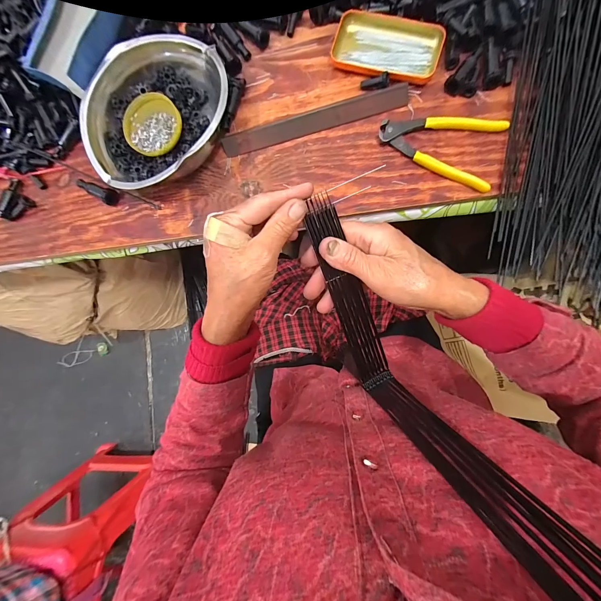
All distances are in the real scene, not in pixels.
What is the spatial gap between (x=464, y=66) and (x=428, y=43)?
2.54 inches

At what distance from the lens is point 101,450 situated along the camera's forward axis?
1.231 metres

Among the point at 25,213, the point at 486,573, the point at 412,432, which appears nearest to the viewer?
the point at 486,573

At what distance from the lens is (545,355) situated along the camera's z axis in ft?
0.827

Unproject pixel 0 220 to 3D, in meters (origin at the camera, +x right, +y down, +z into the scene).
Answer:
(-0.500, -0.134, 0.480)

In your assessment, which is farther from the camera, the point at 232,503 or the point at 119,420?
the point at 119,420

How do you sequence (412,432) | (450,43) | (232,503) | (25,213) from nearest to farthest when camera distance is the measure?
(232,503) < (412,432) < (450,43) < (25,213)

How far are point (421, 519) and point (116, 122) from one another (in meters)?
0.577

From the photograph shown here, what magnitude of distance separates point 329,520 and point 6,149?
69.4 centimetres

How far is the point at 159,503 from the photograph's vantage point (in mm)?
259

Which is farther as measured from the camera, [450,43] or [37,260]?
[37,260]

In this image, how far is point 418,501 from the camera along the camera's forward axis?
0.563 feet

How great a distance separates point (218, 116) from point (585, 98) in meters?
0.461

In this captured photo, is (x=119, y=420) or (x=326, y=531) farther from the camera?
(x=119, y=420)

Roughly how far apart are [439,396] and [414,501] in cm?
13.1

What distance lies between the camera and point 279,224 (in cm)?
24.7

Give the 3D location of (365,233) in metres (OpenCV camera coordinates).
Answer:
(0.057, -0.060, 0.256)

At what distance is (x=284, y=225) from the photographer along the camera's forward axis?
24.8 centimetres

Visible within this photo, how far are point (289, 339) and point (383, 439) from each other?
34.0 centimetres

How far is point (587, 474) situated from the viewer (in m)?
0.178

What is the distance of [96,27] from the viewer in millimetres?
390

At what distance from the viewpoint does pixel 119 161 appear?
0.424 metres

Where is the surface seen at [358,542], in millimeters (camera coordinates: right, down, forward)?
(31, 130, 154)
